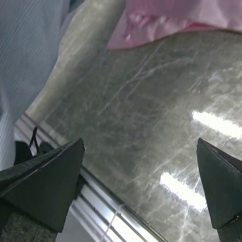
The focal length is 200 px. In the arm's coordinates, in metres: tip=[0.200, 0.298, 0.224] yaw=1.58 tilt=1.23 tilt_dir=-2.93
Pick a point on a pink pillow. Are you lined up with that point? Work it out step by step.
Pink pillow: at (207, 15)
Spot straight below the gripper: (210, 164)
Offset right in the image ≈ 0.033 m
Offset up in the image ≈ 0.241 m
Image right, in the arm's axes = (cos(yaw), sin(yaw)) = (cos(1.58), sin(1.58)) = (-0.009, 1.000)
Image up, in the arm's axes = (-sin(yaw), cos(yaw)) = (-1.000, -0.009)
Move = offset right × image right + offset up × image up = 0.033 × (-0.009, 1.000) + 0.241 × (-1.000, -0.009) = (-0.241, 0.031) m
Goal = tip + move = (0.200, 0.298) + (-0.241, 0.031) = (-0.041, 0.329) m
Length of the move = √((-0.241)² + 0.031²) = 0.243 m
Lined up (within 0.02 m)? 0.243 ≥ 0.02, so no
